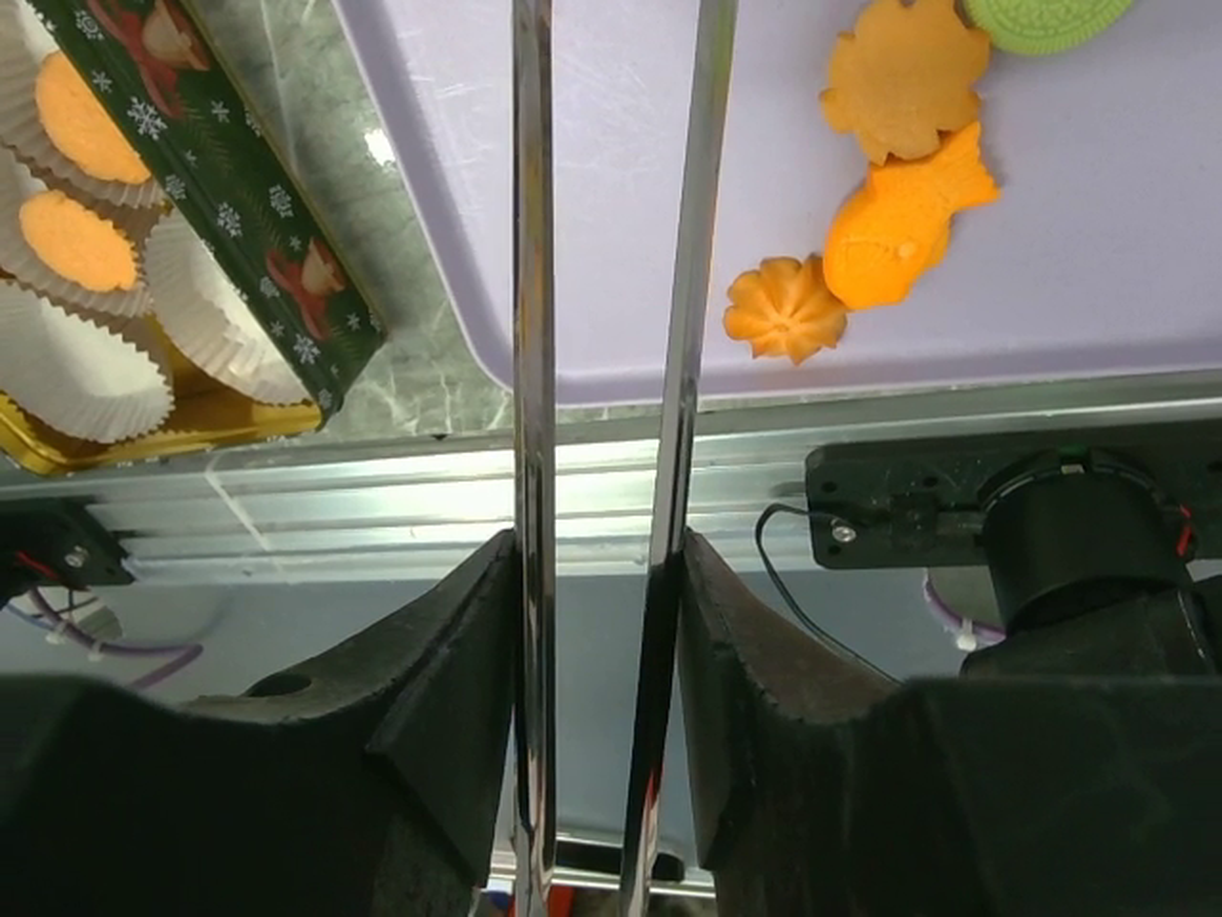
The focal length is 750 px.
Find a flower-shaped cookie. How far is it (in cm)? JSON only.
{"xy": [783, 310], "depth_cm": 25.9}
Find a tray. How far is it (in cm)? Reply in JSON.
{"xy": [1089, 276], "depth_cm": 24.6}
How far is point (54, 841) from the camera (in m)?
0.033
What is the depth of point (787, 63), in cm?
21.9
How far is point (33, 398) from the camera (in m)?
0.328
